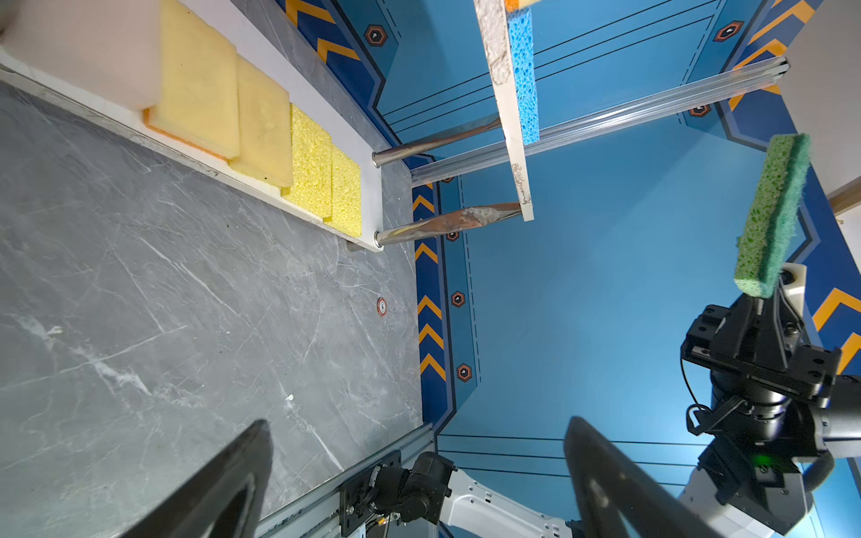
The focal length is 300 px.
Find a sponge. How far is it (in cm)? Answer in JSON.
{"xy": [264, 161], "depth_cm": 32.9}
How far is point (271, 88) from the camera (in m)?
0.352
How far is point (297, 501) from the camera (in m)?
0.407
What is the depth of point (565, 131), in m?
0.861
